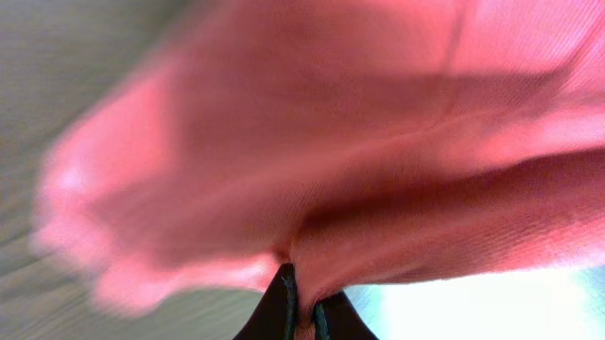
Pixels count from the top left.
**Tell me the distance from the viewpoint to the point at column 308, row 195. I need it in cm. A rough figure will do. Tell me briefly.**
About 13 cm.

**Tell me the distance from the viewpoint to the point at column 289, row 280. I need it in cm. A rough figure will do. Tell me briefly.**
About 8 cm.

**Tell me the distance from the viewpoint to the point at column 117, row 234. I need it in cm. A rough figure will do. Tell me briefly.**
About 15 cm.

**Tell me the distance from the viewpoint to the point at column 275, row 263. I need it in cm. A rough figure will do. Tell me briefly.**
About 13 cm.

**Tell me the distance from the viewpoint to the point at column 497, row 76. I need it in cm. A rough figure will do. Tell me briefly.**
About 11 cm.

